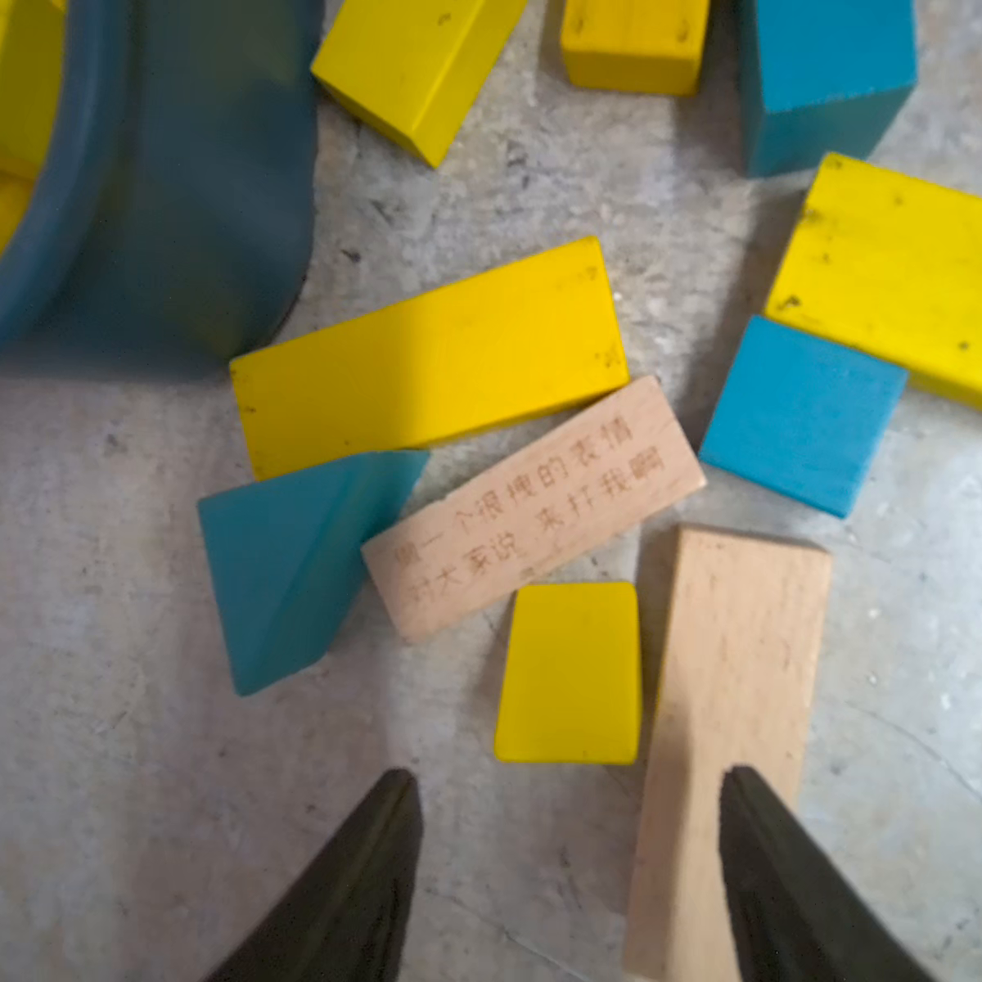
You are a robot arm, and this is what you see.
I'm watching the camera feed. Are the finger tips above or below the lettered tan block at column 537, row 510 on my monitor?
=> below
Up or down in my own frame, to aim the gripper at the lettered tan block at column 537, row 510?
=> up
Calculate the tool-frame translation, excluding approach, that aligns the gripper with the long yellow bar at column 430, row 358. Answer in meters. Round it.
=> 0.03 left / 0.06 up
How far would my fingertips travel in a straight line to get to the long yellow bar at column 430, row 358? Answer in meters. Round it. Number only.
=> 0.08
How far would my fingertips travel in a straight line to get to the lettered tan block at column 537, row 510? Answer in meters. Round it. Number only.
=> 0.05
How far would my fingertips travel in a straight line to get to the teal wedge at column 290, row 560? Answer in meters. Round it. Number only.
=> 0.07
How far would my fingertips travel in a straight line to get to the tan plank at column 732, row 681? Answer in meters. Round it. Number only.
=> 0.04
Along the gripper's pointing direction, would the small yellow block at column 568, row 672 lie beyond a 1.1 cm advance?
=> yes
